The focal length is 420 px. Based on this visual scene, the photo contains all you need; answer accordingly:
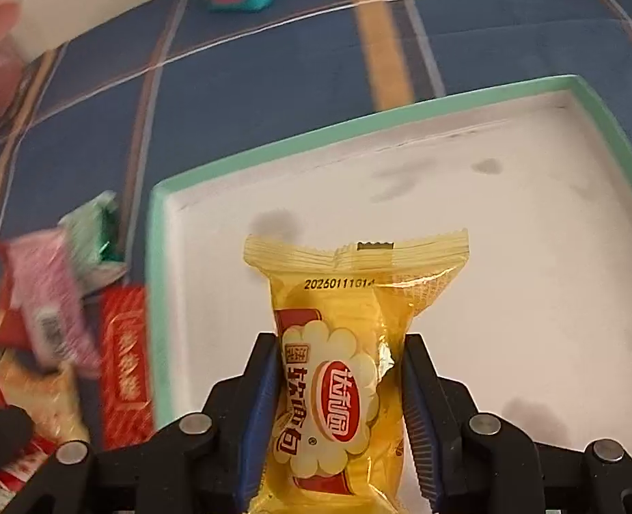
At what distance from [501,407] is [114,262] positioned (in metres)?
0.255

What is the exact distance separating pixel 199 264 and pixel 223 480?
0.676 ft

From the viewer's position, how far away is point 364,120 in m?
0.242

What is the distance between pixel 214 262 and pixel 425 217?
13.3 cm

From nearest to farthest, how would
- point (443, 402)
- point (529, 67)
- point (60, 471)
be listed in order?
point (60, 471) → point (443, 402) → point (529, 67)

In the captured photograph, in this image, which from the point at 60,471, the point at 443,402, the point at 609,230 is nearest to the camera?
the point at 60,471

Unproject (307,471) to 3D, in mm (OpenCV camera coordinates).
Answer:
(-3, 56, 99)

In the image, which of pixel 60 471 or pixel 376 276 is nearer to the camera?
pixel 60 471

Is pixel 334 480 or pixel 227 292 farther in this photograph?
pixel 227 292

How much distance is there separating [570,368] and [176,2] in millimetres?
517

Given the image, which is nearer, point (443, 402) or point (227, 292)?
point (443, 402)

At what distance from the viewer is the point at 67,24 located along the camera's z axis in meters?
0.440

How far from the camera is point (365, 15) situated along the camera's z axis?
0.315 metres

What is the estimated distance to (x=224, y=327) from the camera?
0.244 meters

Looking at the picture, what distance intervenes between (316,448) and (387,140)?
0.204 metres

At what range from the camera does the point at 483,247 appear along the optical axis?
0.222 meters

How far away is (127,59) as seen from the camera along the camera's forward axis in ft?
1.260

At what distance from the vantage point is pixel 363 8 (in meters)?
0.319

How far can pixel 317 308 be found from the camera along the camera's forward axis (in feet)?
0.347

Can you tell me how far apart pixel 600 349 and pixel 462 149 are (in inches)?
5.80

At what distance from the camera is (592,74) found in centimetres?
24.3

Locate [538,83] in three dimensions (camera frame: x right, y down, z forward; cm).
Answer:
(14.0, -10.8, 22.2)

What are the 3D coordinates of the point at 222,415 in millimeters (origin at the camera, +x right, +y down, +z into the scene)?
(-20, 34, 83)
